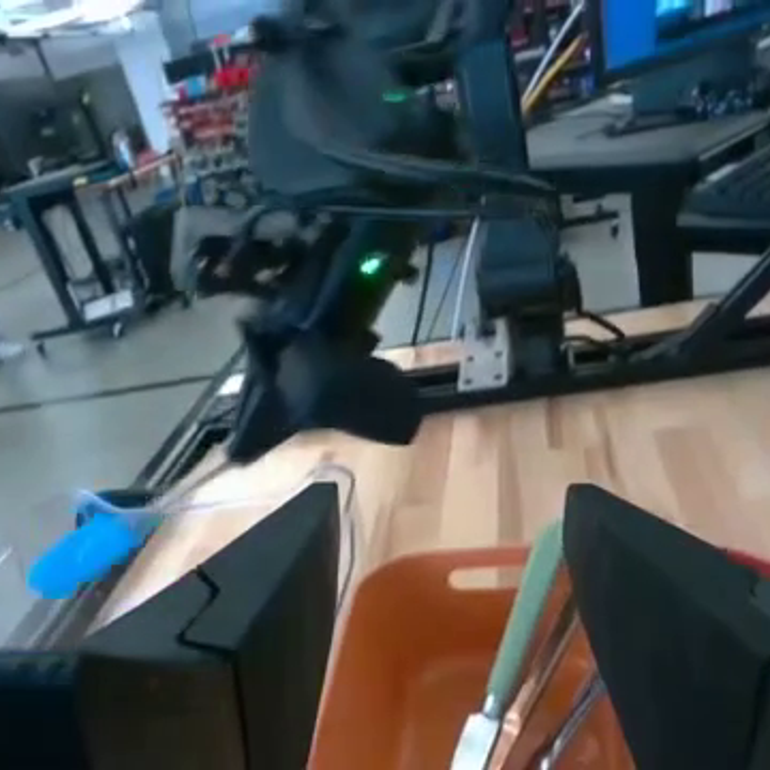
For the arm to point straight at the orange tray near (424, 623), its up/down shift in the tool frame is 21.1cm down.
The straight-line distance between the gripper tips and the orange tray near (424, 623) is 31.9cm.
